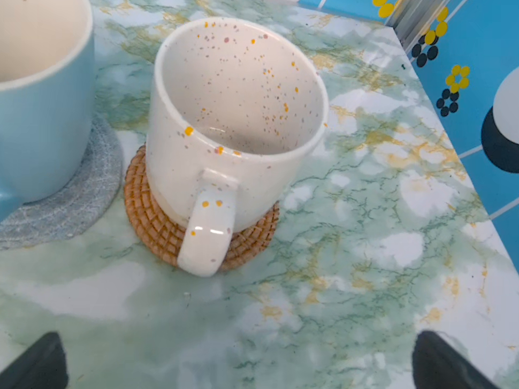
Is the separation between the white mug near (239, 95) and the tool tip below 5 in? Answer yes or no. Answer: no
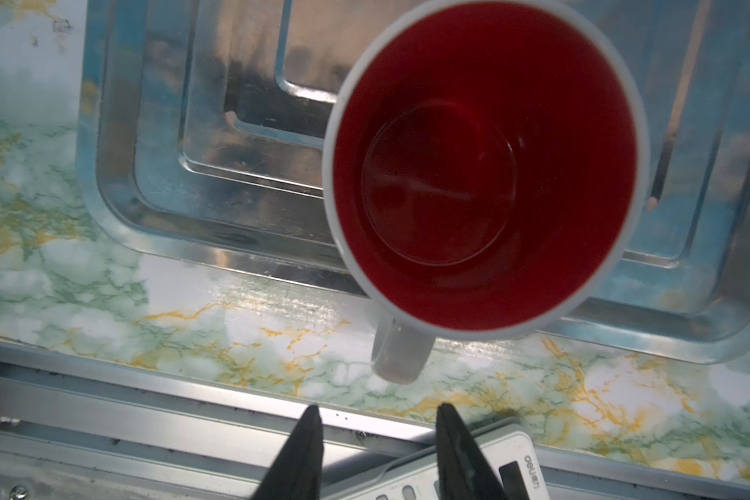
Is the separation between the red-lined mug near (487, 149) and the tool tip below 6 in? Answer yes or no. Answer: yes
